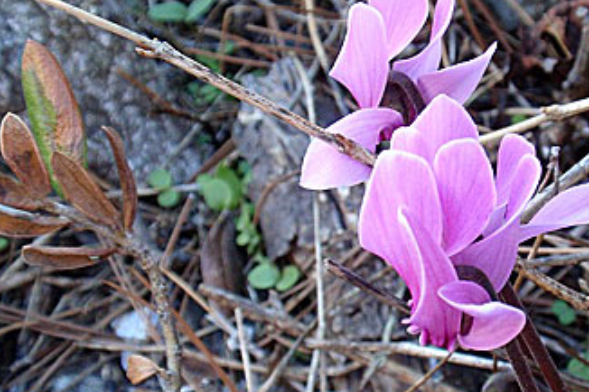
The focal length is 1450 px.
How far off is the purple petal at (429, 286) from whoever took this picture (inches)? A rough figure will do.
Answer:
9 inches
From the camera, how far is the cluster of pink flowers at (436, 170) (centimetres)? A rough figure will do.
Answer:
22 centimetres
